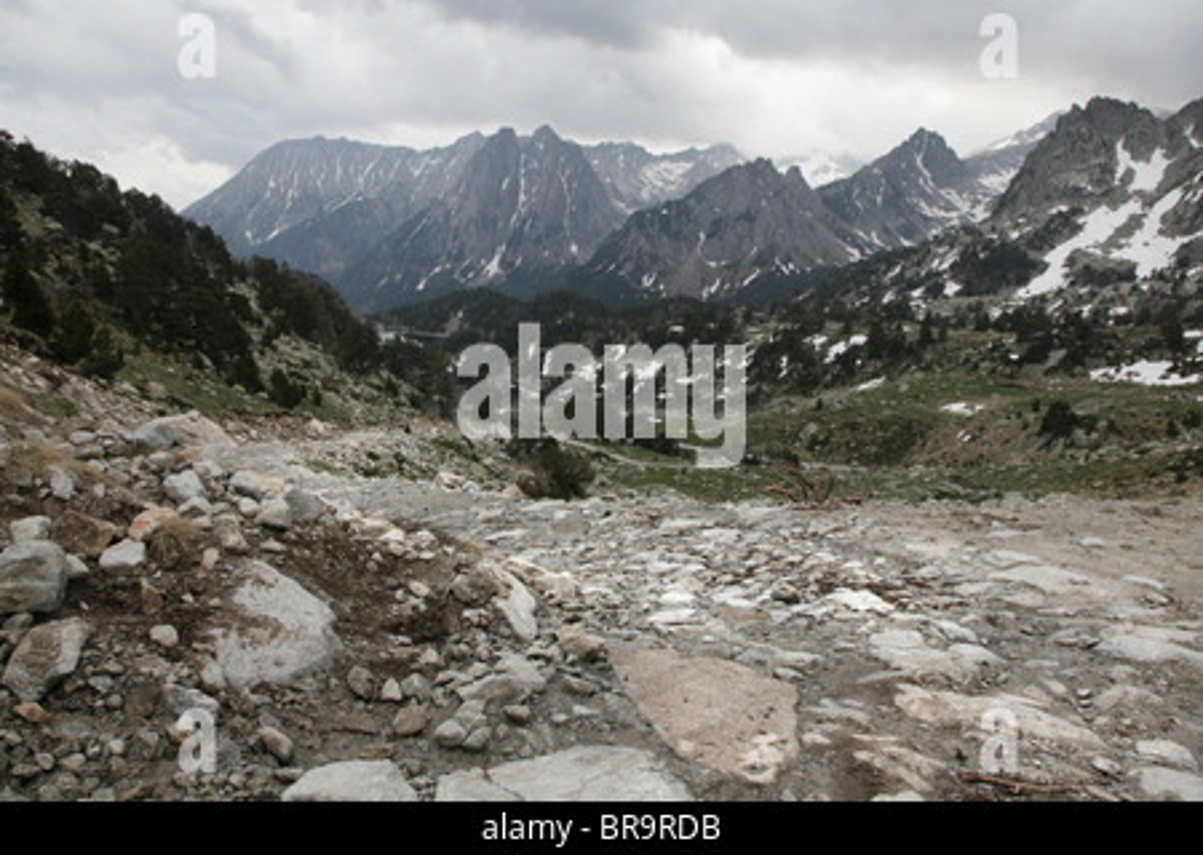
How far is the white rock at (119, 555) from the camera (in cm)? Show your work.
Opposite edges: (98, 560), (146, 554)
True span: about 38.2 cm
Apparent span = sqrt((146 - 98)^2 + (560 - 554)^2) = 48 px
Focal length: about 630 px
Distance = focal length * true span / apparent span = 630 * 38.2 / 48 = 501.4 cm
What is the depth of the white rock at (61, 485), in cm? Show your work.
Opposite edges: (61, 466), (61, 500)
True span: about 29.4 cm
Apparent span = 500 - 466 = 34 px
Distance = focal length * true span / apparent span = 630 * 29.4 / 34 = 544.8 cm
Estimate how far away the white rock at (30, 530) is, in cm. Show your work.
Opposite edges: (9, 531), (51, 526)
True span: about 32.3 cm
Apparent span = sqrt((51 - 9)^2 + (531 - 526)^2) = 42 px
Distance = focal length * true span / apparent span = 630 * 32.3 / 42 = 484.5 cm
